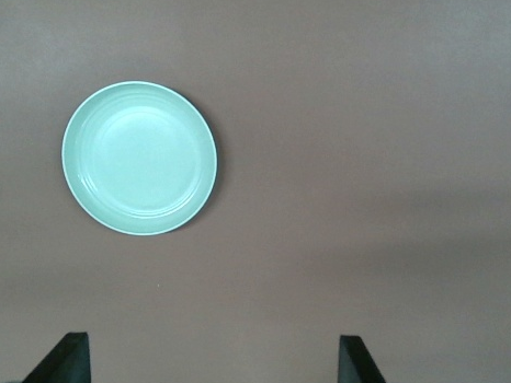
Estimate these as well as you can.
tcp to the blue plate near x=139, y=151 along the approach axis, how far 16.0 inches
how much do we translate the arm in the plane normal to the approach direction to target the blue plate Left 4.9 inches; up 2.6 inches
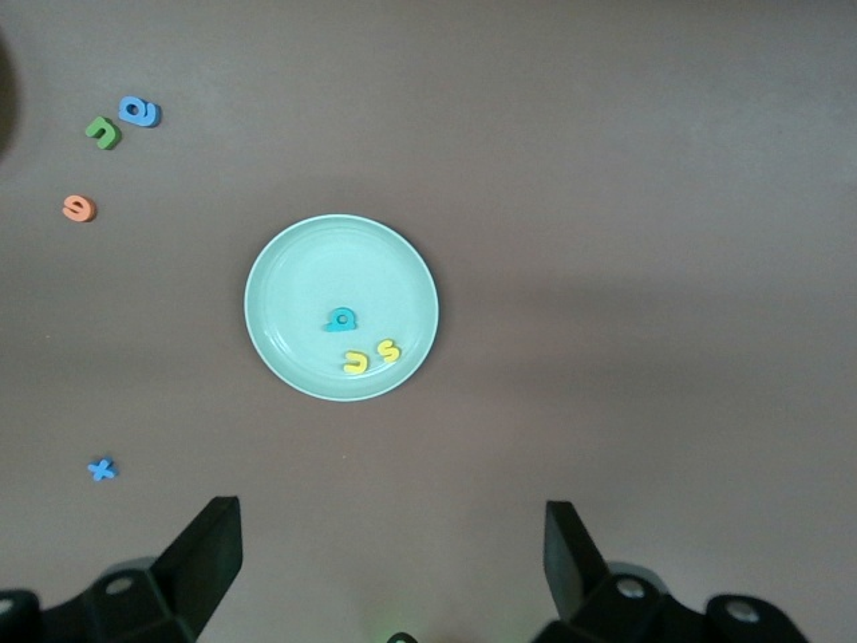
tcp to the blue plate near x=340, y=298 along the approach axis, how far 15.6 inches
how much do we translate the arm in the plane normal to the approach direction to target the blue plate Left 3.2 inches; up 1.6 inches
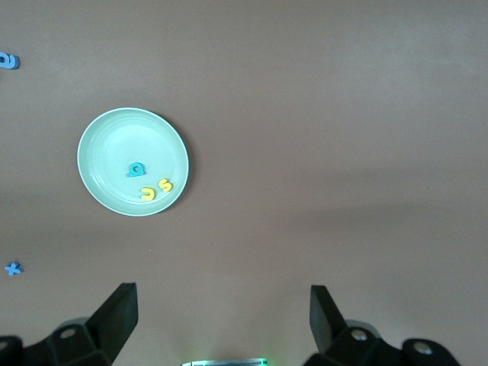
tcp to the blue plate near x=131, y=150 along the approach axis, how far 15.5 inches
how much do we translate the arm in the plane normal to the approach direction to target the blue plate Left 7.8 inches; up 3.0 inches
